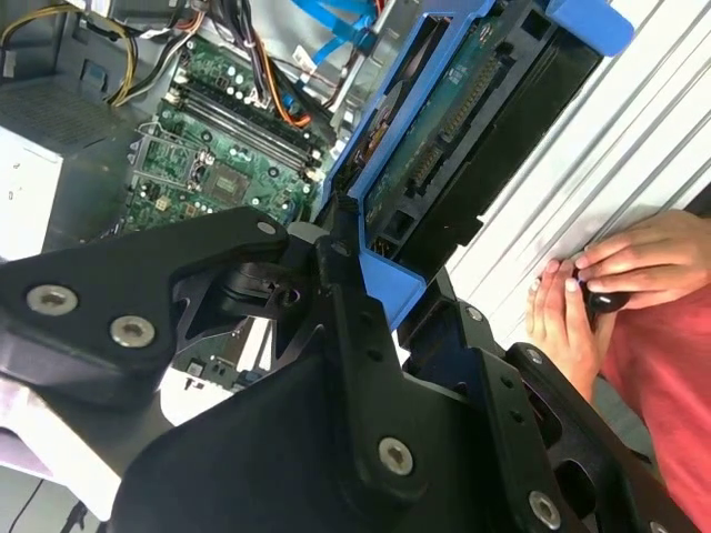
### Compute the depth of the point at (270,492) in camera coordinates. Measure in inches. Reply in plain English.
Seen from the camera, the point at (270,492) lies at a depth of 2.4 inches.

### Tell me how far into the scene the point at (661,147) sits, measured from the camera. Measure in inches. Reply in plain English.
The point at (661,147) appears at a camera distance of 18.0 inches.

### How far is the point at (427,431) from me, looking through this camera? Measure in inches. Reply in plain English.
Seen from the camera, the point at (427,431) lies at a depth of 3.2 inches.

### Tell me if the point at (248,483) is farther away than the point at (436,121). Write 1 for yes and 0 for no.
0

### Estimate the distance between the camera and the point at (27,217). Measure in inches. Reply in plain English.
From the lens, the point at (27,217) is about 13.6 inches away.

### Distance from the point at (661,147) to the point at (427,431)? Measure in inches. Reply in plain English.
The straight-line distance between the point at (427,431) and the point at (661,147) is 20.2 inches.

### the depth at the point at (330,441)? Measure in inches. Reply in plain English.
The estimated depth of the point at (330,441) from the camera is 2.8 inches.

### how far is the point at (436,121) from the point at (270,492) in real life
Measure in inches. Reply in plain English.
In the real scene, the point at (270,492) and the point at (436,121) are separated by 3.9 inches, point to point.

